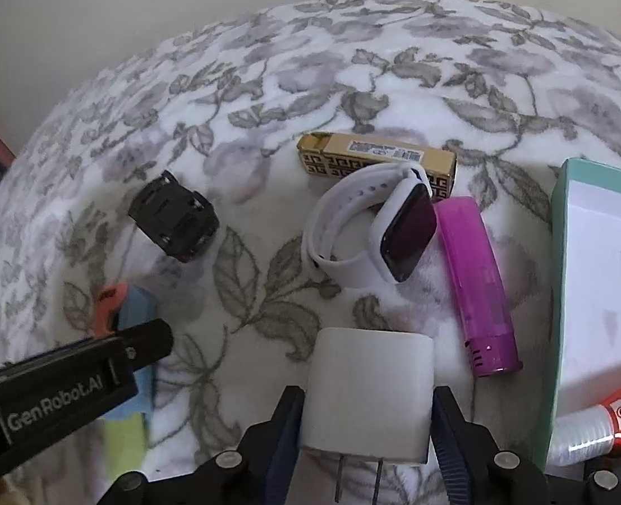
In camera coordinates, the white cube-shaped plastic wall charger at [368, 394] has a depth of 4 in.
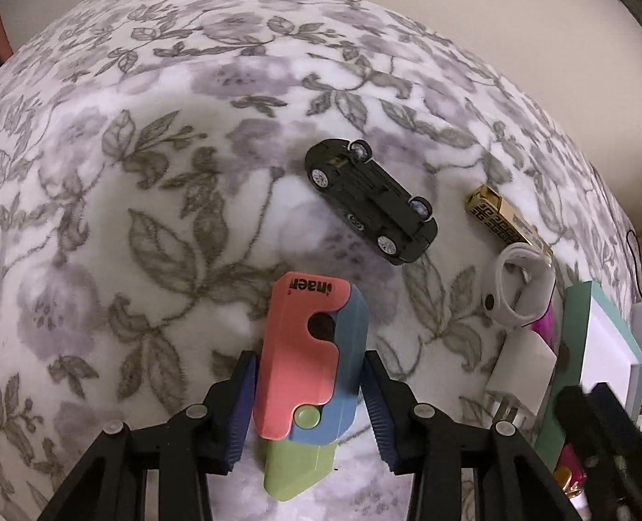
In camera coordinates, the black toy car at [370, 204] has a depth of 5 in.
